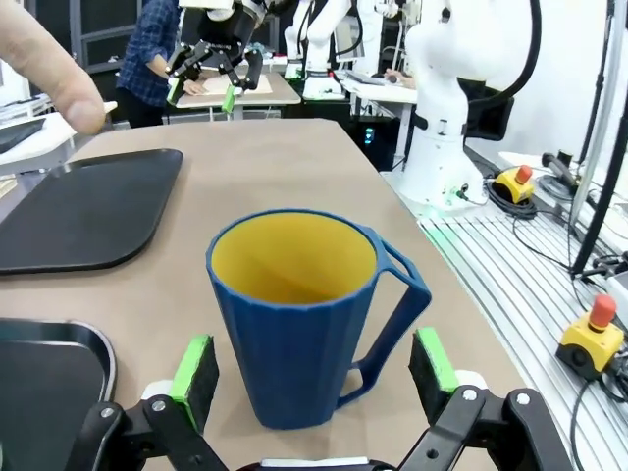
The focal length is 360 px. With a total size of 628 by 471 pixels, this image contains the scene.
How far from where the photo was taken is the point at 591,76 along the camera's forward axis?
177.6 cm

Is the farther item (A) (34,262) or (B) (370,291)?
(A) (34,262)

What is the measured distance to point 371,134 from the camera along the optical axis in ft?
9.021

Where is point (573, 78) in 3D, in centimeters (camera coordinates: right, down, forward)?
(194.8, -121.8, 194.3)

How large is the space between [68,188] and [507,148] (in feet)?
10.793

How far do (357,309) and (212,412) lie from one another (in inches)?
5.22

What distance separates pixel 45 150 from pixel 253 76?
65.1 centimetres

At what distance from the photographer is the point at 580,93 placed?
6.288 feet

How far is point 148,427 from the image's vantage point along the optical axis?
0.085 m

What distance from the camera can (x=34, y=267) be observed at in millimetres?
300

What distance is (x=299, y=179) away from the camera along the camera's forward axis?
1.689 feet

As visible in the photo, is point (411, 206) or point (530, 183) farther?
point (530, 183)

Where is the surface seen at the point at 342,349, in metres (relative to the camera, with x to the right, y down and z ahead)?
(0.013, 0.049, 0.157)

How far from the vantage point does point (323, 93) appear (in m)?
1.713

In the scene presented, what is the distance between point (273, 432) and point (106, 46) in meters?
5.302

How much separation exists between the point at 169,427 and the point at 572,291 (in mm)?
683

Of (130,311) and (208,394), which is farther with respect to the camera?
(130,311)

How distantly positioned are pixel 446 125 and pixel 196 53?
494 mm

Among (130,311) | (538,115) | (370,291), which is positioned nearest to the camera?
(370,291)

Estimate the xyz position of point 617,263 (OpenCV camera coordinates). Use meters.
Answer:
(0.639, 0.046, 0.547)

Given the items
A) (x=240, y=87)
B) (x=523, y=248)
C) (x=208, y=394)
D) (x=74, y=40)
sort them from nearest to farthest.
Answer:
(x=208, y=394)
(x=240, y=87)
(x=523, y=248)
(x=74, y=40)

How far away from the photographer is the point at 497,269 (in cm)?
58.6

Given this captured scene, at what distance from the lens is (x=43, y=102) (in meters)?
2.774
